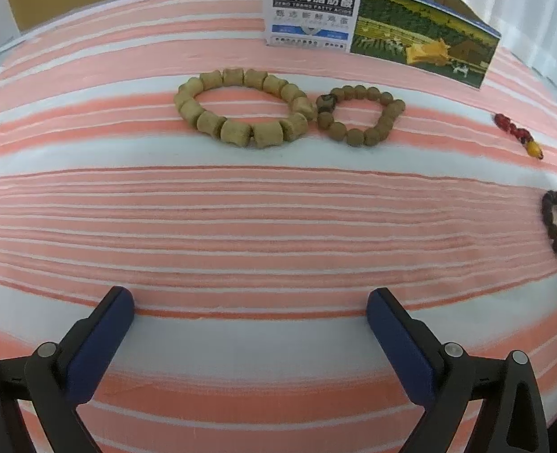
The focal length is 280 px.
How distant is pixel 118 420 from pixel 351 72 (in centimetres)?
29.0

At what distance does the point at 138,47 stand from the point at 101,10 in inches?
12.99

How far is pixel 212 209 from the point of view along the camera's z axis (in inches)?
5.21

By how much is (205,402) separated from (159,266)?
0.204 feet

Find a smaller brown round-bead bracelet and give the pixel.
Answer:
(362, 115)

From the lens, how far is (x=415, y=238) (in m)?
0.133

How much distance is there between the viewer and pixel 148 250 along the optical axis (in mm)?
118

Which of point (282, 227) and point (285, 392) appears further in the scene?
point (282, 227)

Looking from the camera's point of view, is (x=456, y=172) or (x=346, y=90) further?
(x=346, y=90)

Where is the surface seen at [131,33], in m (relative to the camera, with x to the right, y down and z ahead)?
(-0.183, -0.248, 0.254)

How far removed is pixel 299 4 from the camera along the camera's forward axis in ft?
0.636

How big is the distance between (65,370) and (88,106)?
208mm

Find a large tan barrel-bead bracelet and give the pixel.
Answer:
[244, 106]

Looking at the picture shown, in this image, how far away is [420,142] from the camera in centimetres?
17.5

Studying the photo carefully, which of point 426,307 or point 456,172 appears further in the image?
point 456,172

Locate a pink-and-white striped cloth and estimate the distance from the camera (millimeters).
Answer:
[206, 220], 129 millimeters

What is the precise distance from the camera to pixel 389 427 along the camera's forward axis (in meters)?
0.087

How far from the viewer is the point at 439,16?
181 millimetres

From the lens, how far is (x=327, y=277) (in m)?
0.120

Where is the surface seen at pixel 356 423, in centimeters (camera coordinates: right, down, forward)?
(3.4, 7.9, 8.8)
